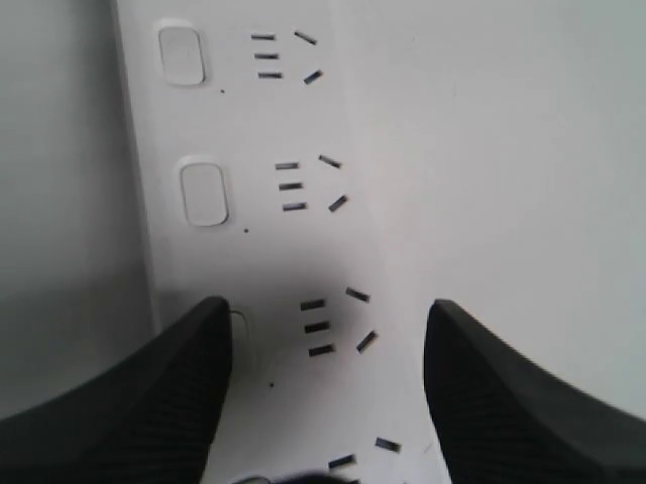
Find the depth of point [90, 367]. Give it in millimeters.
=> That's 148 millimeters.
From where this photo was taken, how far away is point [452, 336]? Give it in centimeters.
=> It's about 10 centimeters away.
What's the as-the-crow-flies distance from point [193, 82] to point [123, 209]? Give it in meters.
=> Straight line: 0.05 meters.
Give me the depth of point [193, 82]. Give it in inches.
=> Somewhere near 6 inches.
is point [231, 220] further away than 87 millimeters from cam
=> yes
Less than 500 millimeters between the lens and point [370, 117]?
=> yes
